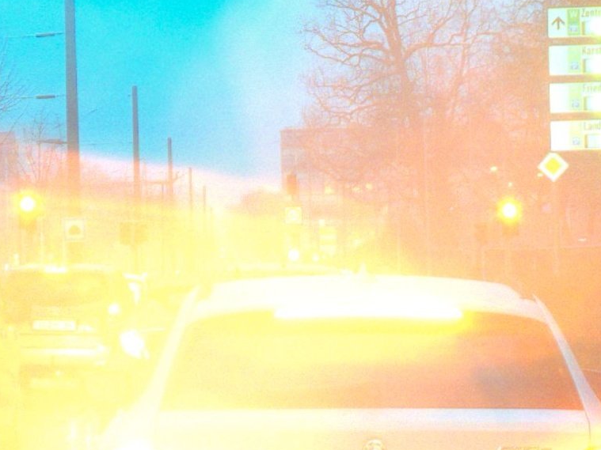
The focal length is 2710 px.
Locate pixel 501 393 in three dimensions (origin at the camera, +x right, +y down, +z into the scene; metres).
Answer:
(0.58, 0.49, 7.88)

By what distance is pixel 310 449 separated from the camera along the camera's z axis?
786 cm

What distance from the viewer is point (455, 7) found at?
160 ft

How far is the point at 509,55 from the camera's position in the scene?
1613 inches

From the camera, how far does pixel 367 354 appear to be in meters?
7.91

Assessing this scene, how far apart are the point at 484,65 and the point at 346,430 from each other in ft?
135

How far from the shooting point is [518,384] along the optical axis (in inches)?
308

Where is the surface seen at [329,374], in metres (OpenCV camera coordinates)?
(0.09, 0.43, 7.90)

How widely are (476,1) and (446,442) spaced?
3334 centimetres

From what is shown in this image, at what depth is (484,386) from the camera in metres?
7.87

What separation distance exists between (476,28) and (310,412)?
33.3 m

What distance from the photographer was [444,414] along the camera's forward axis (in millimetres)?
7858

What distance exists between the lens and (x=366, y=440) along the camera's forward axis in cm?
785

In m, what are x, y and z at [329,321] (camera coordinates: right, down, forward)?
(0.09, 0.29, 8.13)

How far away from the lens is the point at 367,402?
25.8ft
